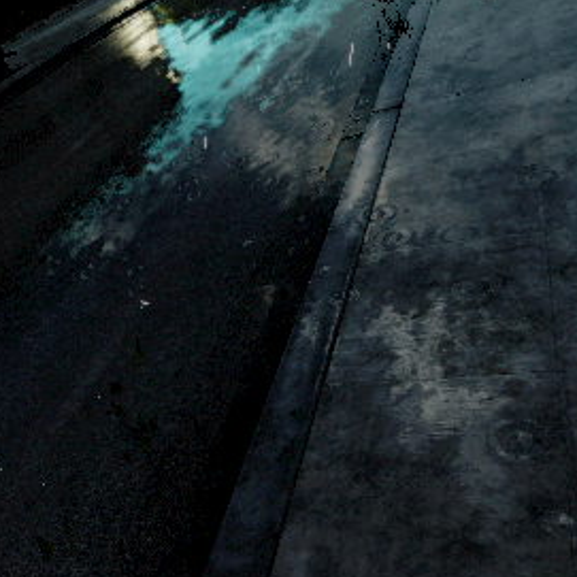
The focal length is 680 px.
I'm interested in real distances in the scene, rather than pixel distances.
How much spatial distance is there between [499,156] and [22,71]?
17.4 metres

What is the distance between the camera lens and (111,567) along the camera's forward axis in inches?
148

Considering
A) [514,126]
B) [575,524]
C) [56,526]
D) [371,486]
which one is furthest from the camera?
[514,126]

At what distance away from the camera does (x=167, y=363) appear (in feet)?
17.2

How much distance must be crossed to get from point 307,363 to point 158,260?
298 cm

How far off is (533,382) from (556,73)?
4.14m

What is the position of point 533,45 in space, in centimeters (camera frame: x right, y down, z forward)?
(254, -257, 745)

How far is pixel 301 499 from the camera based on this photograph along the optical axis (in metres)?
3.43

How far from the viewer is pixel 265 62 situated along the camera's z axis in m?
11.7

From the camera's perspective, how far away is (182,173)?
8581 mm

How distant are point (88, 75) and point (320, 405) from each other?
1488 centimetres

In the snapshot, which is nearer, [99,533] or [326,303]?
[99,533]

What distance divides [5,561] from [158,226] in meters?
4.15

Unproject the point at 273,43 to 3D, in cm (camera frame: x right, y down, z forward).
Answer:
(-33, -456, 1263)

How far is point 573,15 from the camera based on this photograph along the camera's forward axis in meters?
7.78

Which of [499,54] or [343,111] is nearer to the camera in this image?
[499,54]

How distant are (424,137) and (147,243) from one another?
118 inches

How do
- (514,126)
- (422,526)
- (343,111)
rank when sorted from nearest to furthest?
(422,526) → (514,126) → (343,111)

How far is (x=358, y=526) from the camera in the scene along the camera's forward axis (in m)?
3.20

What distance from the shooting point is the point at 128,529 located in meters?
3.96

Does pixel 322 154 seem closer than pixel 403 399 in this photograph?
No

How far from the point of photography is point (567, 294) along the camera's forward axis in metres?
4.07

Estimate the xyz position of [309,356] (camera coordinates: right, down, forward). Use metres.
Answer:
(0.11, 0.42, 4.29)
